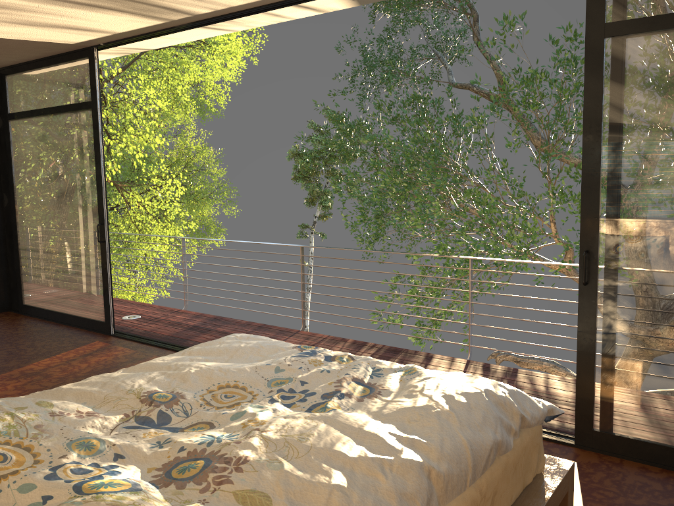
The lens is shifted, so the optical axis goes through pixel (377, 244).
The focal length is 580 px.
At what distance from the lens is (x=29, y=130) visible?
562 centimetres

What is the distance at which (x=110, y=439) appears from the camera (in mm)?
1645

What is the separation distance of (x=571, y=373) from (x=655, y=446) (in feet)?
31.4

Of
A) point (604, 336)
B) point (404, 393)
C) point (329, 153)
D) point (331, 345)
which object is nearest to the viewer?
point (404, 393)

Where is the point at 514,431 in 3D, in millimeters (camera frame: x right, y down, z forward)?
(463, 633, 1973)

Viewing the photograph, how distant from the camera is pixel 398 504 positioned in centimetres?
143

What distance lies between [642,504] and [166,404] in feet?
6.35

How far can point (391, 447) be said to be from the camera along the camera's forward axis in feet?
5.30

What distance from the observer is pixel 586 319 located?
283cm

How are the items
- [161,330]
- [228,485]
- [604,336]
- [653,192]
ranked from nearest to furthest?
[228,485], [653,192], [604,336], [161,330]

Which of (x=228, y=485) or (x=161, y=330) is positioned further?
(x=161, y=330)

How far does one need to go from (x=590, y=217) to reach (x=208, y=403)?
1899 millimetres

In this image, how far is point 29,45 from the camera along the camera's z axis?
4557mm

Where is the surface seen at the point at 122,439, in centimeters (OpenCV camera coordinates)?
(-76, 58, 172)

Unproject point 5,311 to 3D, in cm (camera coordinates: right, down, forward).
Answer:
(-395, 72, 617)

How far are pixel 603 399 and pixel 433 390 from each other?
1228mm

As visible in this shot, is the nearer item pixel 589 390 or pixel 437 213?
pixel 589 390

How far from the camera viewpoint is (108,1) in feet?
10.6

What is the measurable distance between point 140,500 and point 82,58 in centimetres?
478

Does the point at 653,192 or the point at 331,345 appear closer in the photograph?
the point at 653,192

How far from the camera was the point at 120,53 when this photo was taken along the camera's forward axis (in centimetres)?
566

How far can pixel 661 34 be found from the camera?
2546mm

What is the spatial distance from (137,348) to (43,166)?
2.15 metres
